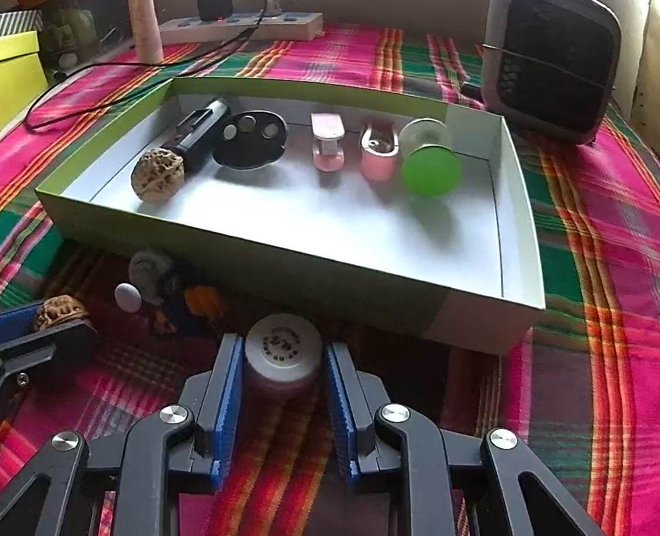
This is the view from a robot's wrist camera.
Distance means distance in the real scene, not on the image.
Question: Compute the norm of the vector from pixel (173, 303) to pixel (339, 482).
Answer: 8.9 cm.

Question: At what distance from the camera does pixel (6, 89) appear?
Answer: 27.6 cm.

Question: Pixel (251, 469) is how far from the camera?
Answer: 10.8 cm.

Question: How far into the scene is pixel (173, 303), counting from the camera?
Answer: 12.8 cm.

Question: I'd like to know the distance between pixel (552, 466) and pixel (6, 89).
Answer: 60.3 cm.

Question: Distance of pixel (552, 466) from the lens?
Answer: 10.7 cm.

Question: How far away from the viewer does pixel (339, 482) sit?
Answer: 10.7 cm.

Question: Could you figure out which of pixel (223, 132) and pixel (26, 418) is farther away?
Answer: Pixel (223, 132).

